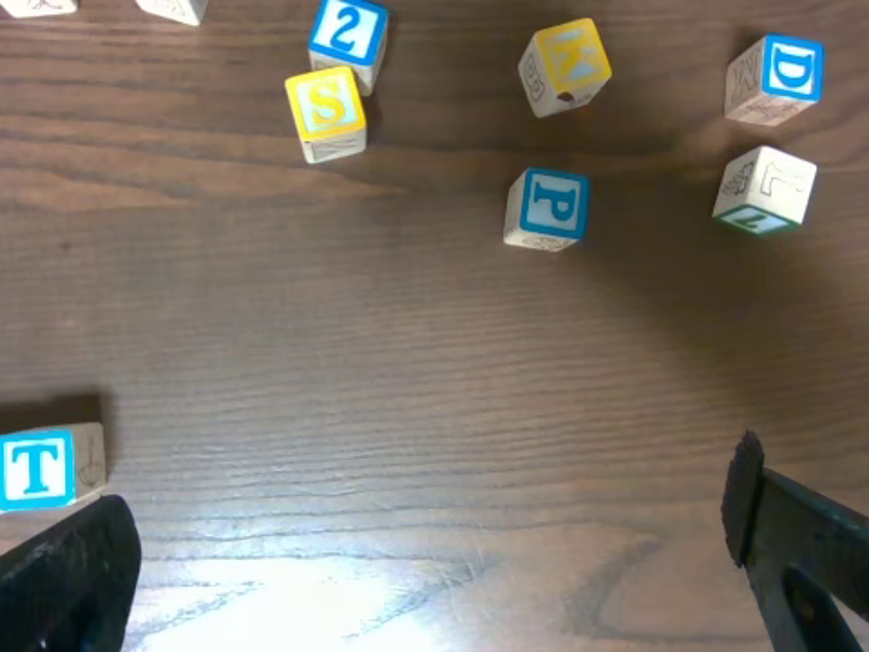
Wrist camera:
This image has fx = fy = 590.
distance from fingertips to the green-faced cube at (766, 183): 0.263 metres
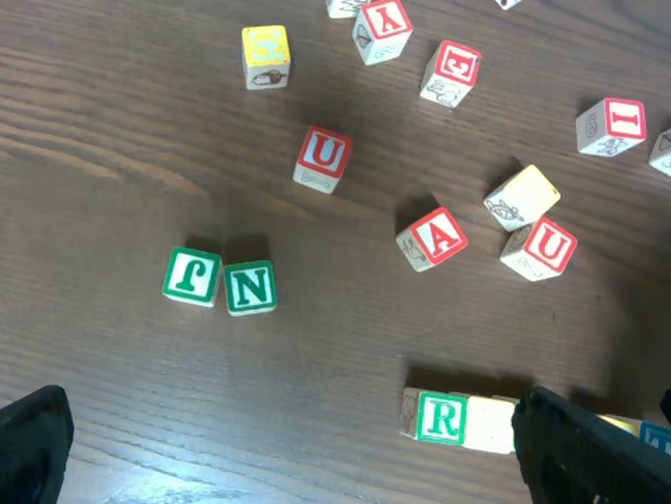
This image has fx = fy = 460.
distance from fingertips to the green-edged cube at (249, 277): 0.182 metres
